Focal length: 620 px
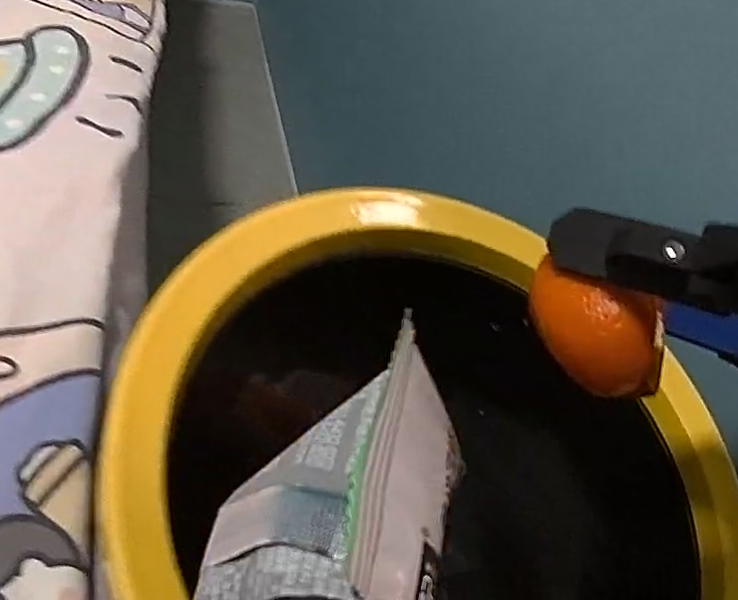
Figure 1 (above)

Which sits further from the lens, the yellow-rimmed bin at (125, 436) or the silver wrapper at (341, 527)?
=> the yellow-rimmed bin
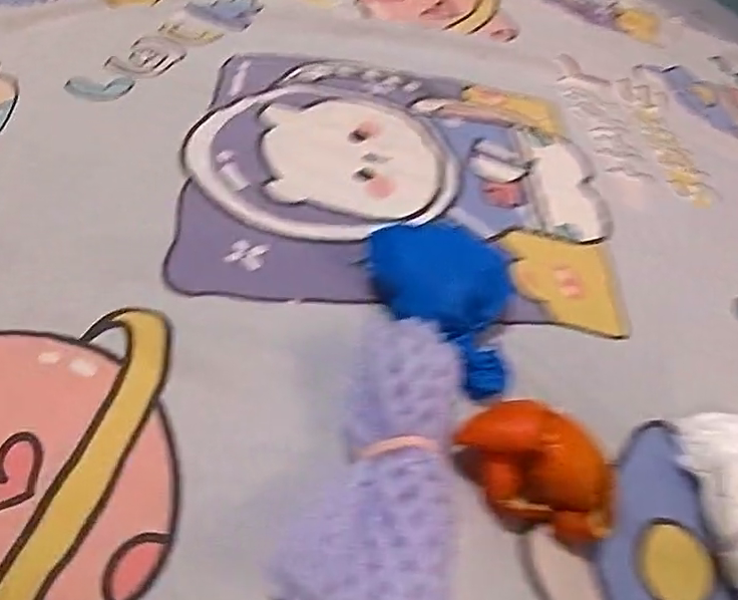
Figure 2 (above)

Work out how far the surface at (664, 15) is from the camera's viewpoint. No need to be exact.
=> around 32 inches
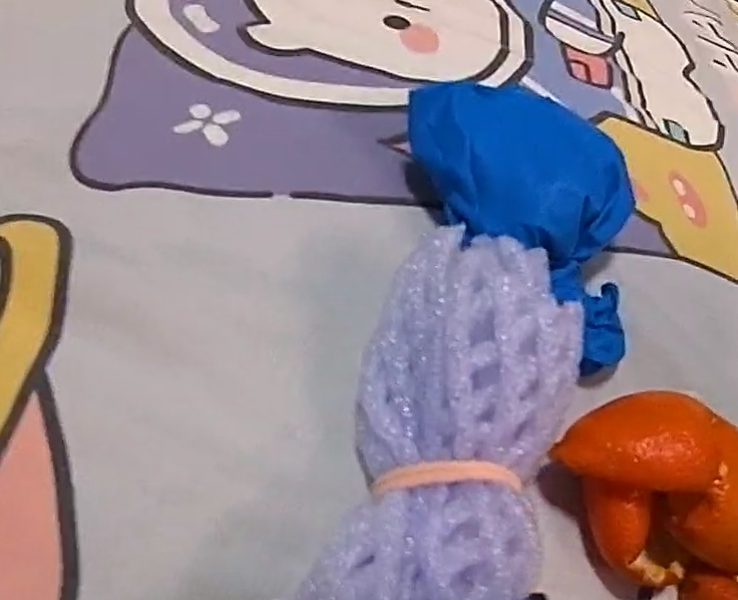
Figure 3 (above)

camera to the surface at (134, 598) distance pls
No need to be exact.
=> around 4 inches
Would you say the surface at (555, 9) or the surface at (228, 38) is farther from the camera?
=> the surface at (555, 9)
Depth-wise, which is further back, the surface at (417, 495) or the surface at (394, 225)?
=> the surface at (394, 225)
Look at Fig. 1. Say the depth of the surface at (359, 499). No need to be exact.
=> around 4 inches
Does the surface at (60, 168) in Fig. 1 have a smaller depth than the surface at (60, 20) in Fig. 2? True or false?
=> true
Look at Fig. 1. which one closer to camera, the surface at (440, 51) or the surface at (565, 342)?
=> the surface at (565, 342)
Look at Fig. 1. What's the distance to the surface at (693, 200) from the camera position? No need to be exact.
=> around 15 inches
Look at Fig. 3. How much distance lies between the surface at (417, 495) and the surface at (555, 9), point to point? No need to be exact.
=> around 10 inches
